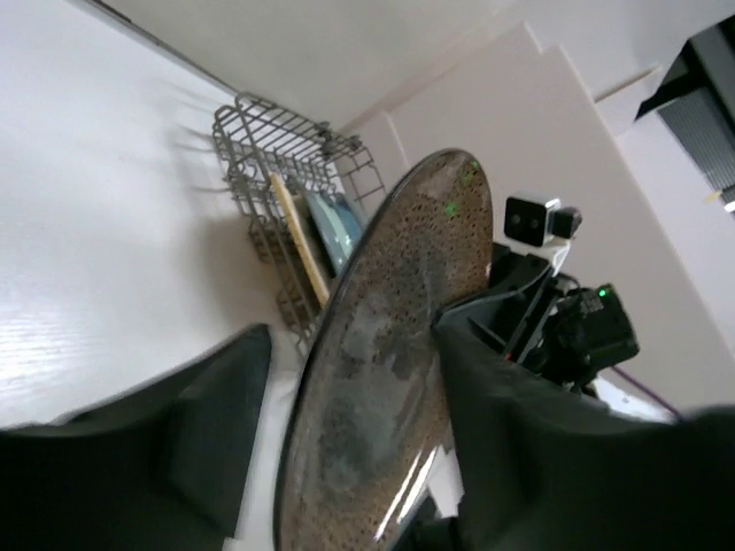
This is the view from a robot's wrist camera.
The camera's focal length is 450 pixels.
* **proximity winner point column 57, row 142 vs point column 716, row 90:** Point column 57, row 142.
* **point column 141, row 41/point column 485, row 249 farther from lens:** Point column 141, row 41.
* **nearer of point column 670, row 300 and point column 365, row 456:** Point column 365, row 456.
